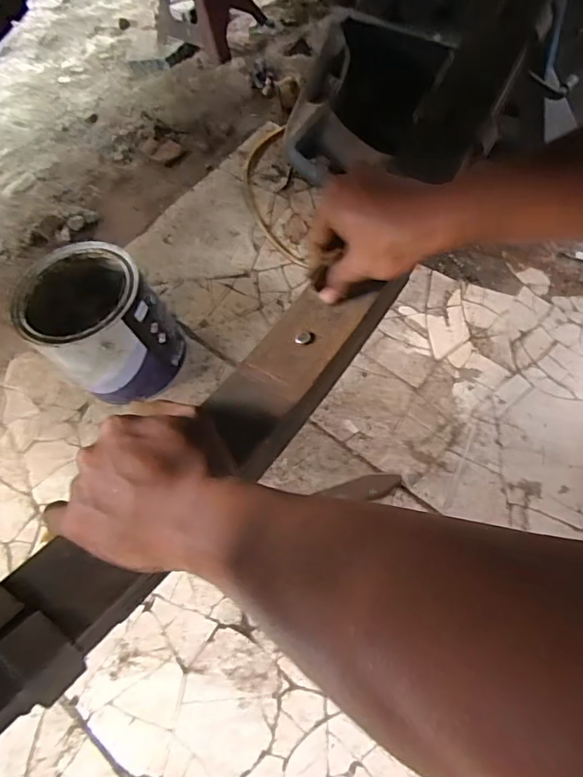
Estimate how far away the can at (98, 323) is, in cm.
66.6
